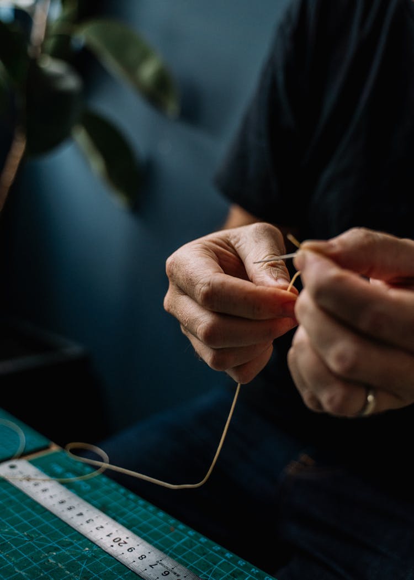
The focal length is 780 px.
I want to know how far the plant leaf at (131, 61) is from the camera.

0.834 m

